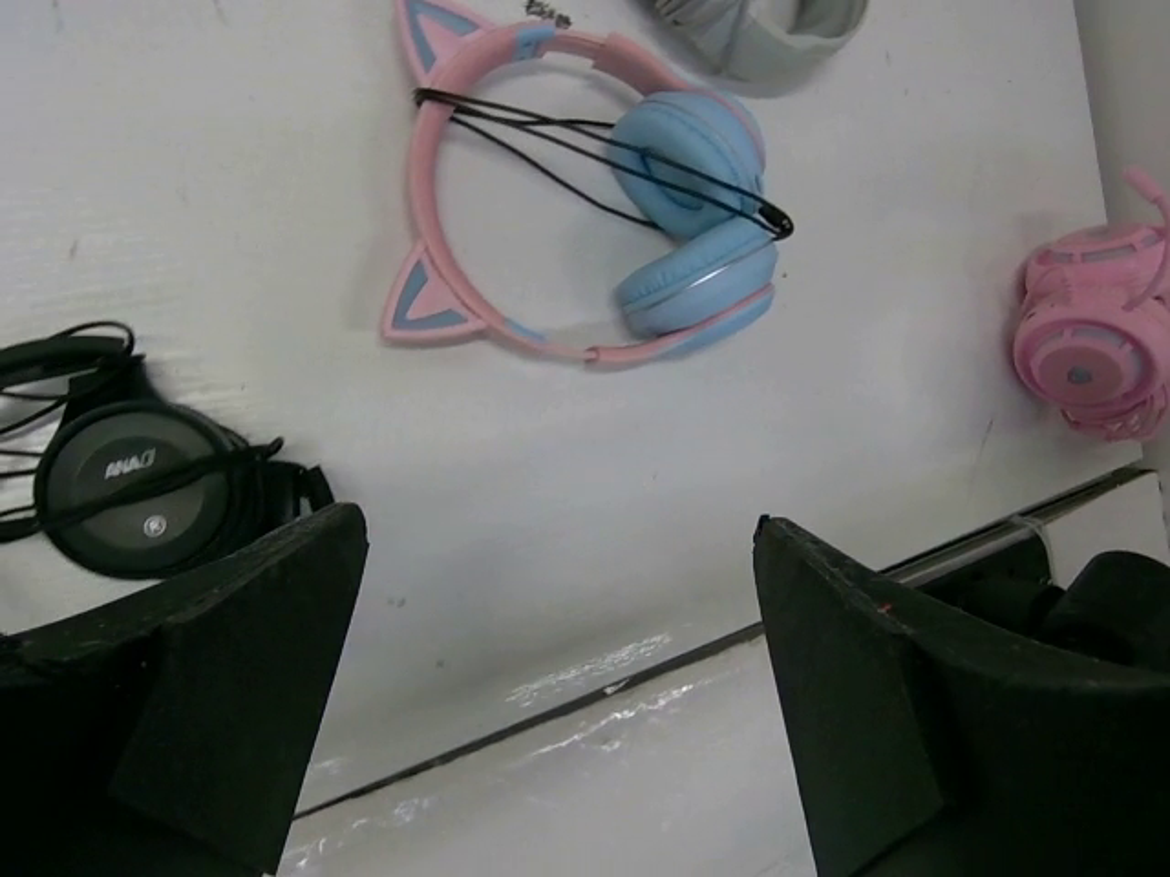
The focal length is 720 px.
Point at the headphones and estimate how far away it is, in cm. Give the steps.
Position in the image: (1090, 351)
Opposite edges: (1091, 229), (1091, 433)
Apparent size = 433 - 229 = 204 px
True size ≈ 16.2 cm
Depth = focal length · true size / apparent size = 720 · 16.2 / 204 = 57.2 cm
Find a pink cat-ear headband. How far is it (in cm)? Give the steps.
Position in the image: (688, 136)
Opposite edges: (411, 171), (778, 209)
Apparent size = √((778 - 411)² + (209 - 171)²) = 369 px
True size ≈ 19.6 cm
Depth = focal length · true size / apparent size = 720 · 19.6 / 369 = 38.2 cm
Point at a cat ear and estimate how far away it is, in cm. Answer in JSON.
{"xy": [436, 28], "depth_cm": 35.3}
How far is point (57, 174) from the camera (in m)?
0.302
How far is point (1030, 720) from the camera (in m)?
0.058
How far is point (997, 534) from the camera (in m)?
0.574
